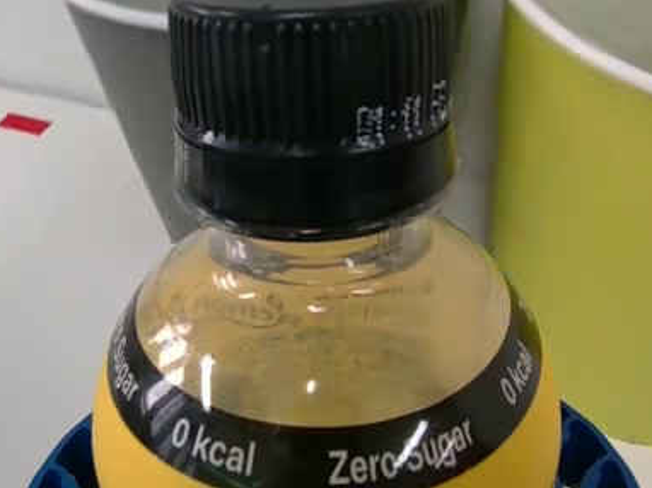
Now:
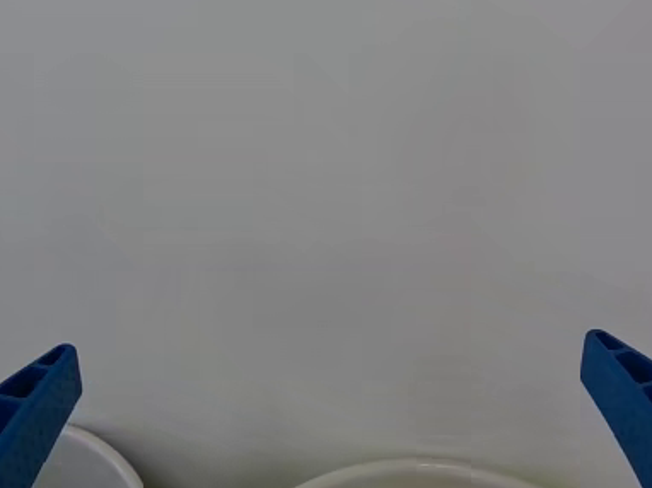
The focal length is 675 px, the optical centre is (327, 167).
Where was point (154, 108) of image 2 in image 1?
out of view
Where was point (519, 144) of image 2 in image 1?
out of view
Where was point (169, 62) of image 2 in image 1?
out of view
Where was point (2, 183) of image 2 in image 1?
out of view
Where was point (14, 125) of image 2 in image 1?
out of view
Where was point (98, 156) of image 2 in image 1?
out of view
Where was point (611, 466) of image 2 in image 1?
out of view
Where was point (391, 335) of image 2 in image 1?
out of view
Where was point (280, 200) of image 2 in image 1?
out of view
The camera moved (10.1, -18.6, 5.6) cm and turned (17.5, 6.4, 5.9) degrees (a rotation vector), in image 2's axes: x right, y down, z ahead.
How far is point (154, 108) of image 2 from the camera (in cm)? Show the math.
In image 1: out of view, so can't triangulate
Depth by eye ≈ 27.4 cm
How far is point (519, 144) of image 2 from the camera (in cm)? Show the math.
In image 1: out of view, so can't triangulate
Depth by eye ≈ 25.1 cm
